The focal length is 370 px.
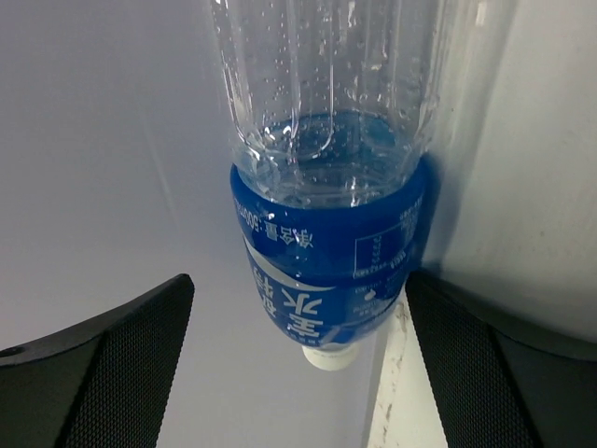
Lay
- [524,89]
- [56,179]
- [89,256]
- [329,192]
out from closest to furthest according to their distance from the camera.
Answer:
[524,89] → [329,192] → [56,179] → [89,256]

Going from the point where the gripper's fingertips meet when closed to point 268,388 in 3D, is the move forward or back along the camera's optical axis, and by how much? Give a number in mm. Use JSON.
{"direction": "forward", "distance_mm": 102}

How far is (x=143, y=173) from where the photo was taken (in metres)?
0.136

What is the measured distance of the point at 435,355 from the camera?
0.125 m

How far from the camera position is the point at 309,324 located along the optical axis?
0.128 m

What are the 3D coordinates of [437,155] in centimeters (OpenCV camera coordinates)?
(4.0, -2.3, 11.1)

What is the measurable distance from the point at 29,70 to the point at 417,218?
0.413 feet

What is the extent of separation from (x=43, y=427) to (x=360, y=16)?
0.364ft

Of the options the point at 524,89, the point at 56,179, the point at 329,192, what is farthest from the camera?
the point at 56,179

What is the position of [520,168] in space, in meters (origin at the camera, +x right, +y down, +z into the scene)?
(0.051, -0.015, 0.086)

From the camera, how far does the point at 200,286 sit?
178 millimetres

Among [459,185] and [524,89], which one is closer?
[524,89]

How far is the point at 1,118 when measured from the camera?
113 mm

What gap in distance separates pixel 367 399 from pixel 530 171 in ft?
0.710

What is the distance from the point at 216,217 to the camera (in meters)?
0.157

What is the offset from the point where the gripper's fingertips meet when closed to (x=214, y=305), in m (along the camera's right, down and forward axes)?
(-0.046, 0.021, 0.039)

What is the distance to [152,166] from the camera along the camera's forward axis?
13.6 cm

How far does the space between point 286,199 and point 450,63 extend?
0.183ft

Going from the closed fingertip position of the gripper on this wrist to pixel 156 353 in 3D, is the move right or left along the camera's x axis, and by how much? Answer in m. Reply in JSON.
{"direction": "left", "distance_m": 0.045}

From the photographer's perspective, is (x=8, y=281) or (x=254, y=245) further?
(x=8, y=281)

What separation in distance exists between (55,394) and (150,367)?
0.139 feet

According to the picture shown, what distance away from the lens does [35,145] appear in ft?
0.393

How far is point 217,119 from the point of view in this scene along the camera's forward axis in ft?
0.434

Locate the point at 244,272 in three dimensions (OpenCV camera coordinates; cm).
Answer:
(-3.0, 2.1, 18.0)

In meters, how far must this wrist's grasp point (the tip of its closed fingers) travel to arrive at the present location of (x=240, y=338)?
0.084

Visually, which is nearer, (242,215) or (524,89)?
(524,89)

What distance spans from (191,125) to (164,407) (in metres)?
0.097
